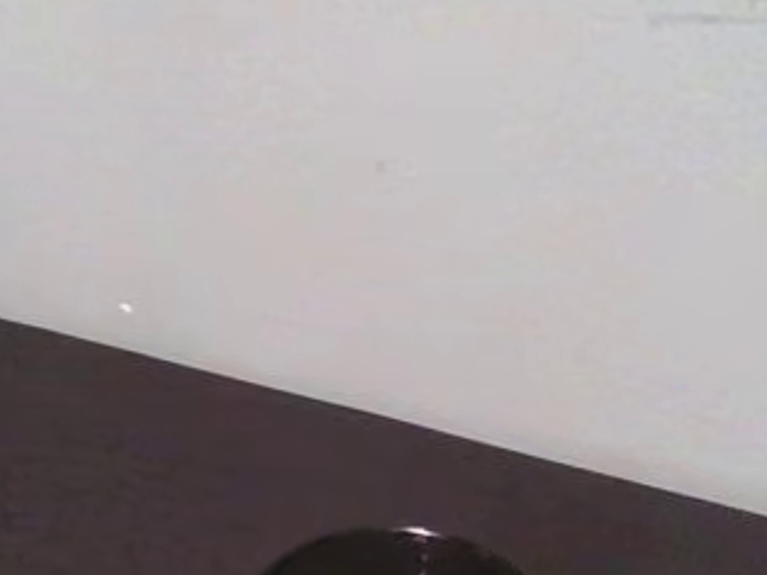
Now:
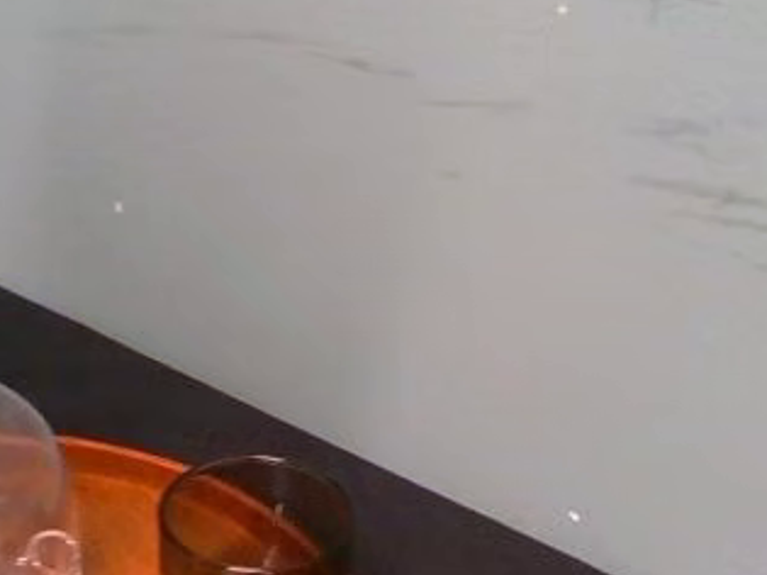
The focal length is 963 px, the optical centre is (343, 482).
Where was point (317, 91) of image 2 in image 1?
out of view
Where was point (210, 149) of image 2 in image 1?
out of view
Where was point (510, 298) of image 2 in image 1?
out of view
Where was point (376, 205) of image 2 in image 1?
out of view
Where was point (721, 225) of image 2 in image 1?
out of view
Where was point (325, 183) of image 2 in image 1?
out of view
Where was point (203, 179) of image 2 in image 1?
out of view
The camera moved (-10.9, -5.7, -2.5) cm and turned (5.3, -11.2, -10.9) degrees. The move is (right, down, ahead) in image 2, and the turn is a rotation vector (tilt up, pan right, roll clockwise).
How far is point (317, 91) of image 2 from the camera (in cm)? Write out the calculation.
In image 1: out of view, so can't triangulate
Estimated depth ~ 42.9 cm
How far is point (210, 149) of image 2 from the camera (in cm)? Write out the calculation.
In image 1: out of view, so can't triangulate
Estimated depth ~ 48.0 cm
